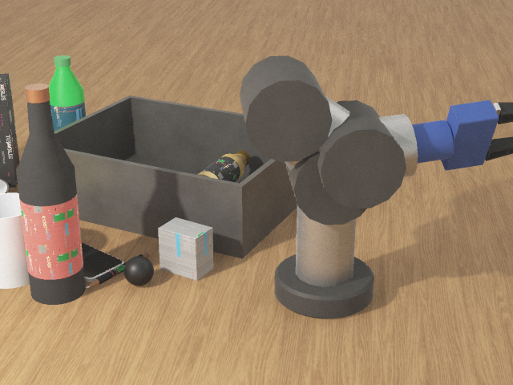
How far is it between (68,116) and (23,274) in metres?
0.454

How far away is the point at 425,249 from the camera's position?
1.328 m

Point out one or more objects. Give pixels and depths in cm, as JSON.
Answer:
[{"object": "box", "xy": [186, 249], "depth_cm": 122.5}, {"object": "pencil", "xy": [113, 273], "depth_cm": 124.3}]

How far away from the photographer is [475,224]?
1.410 metres

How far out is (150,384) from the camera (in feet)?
3.319

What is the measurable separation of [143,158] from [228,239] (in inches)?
17.23

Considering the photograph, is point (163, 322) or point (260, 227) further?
point (260, 227)

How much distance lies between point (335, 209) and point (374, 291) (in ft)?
0.602

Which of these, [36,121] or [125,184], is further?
[125,184]

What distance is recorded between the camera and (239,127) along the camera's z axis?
156.2 centimetres

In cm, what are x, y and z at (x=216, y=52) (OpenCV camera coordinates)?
(-11.4, -40.0, 243.3)

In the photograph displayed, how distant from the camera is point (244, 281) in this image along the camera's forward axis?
123.5 centimetres

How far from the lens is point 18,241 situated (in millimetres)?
1195

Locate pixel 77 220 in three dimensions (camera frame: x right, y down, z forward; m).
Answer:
(-0.244, 0.039, 1.159)

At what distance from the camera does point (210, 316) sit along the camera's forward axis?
3.773ft

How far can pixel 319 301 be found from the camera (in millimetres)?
1131

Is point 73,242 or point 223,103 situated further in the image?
point 223,103

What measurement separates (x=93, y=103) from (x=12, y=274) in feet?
2.799
